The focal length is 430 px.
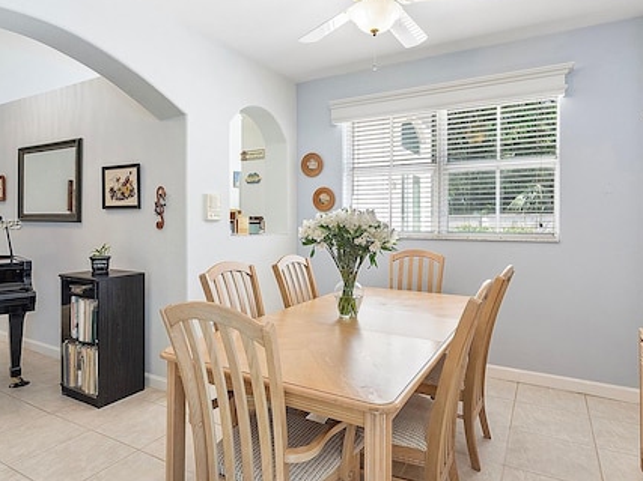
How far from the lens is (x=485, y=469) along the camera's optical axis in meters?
2.23

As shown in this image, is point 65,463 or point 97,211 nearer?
point 65,463

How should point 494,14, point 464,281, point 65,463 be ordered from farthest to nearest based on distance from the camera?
point 464,281
point 494,14
point 65,463

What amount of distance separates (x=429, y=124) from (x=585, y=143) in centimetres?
117

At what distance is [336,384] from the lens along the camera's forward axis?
1428 mm

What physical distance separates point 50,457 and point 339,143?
322cm

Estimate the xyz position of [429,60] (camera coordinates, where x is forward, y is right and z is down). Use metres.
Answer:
(3.64, 0.93, -1.54)

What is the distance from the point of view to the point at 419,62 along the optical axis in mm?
3689

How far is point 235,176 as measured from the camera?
544cm

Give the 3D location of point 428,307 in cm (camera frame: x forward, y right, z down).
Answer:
(259, 63, 40)

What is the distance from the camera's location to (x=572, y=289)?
322cm

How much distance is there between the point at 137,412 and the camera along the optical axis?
2.87m

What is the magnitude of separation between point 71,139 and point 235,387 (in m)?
3.51

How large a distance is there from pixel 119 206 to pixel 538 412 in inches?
135

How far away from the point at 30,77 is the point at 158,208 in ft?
14.1

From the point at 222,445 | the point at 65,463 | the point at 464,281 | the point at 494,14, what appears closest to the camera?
the point at 222,445

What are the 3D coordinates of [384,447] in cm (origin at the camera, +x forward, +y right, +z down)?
(129, 19, 61)

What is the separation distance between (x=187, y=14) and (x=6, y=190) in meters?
2.97

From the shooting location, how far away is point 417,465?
163cm

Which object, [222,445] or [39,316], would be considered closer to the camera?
[222,445]

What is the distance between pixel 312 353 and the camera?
1.73 meters

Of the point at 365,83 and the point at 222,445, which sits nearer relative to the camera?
the point at 222,445

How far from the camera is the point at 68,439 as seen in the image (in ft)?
8.20
